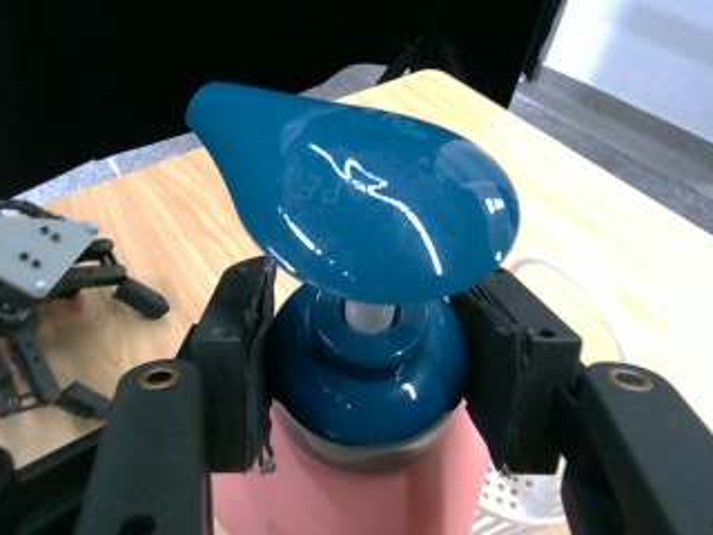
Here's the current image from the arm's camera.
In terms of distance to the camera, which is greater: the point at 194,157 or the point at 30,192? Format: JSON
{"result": "point at 30,192"}
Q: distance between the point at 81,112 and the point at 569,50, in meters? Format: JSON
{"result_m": 1.631}
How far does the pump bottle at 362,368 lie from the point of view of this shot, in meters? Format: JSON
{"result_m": 0.079}
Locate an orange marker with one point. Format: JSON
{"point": null}
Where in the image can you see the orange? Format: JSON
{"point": null}
